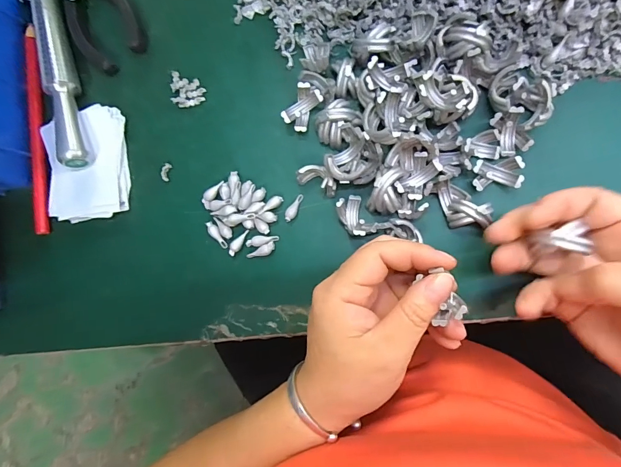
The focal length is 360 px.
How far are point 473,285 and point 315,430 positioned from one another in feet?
0.46

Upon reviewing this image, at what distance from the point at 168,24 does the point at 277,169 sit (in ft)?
0.47

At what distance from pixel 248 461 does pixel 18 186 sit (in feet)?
0.90

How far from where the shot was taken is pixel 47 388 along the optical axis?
1.26 metres

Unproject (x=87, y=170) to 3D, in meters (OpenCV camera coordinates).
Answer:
(-0.168, -0.048, 0.282)

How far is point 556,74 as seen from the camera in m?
0.23

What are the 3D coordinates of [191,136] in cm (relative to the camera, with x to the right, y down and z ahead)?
(-9.1, -7.5, 28.2)

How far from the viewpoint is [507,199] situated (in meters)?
0.24

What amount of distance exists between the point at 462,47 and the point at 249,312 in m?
0.23

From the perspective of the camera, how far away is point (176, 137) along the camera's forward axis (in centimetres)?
28.4

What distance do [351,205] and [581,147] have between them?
159 mm

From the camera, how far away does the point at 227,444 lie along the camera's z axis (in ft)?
0.75

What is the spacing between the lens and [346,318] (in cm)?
19.1

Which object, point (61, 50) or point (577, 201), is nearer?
point (577, 201)

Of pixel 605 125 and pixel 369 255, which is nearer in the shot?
pixel 369 255

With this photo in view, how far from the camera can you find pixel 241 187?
0.27 meters

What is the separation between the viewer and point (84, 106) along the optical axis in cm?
29.1

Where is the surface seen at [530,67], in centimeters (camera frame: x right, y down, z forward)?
(15.0, -11.3, 23.6)

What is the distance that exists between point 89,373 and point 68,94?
117.6 cm

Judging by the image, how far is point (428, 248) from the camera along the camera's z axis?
0.19 metres

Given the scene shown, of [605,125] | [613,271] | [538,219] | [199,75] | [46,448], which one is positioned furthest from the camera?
[46,448]

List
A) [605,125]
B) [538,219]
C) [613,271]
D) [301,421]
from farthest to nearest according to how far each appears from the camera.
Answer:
1. [605,125]
2. [301,421]
3. [538,219]
4. [613,271]

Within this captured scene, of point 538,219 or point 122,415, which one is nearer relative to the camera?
point 538,219
